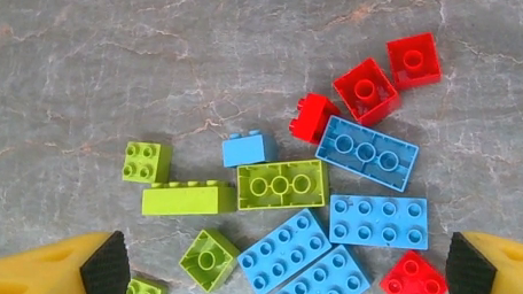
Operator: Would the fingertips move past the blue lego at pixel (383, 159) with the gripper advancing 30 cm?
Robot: yes
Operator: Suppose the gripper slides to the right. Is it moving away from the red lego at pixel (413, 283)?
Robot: no
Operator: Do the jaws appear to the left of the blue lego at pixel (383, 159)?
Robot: yes
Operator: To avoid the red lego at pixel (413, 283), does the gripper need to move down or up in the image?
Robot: up
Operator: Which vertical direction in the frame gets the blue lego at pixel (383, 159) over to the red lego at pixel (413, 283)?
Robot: down
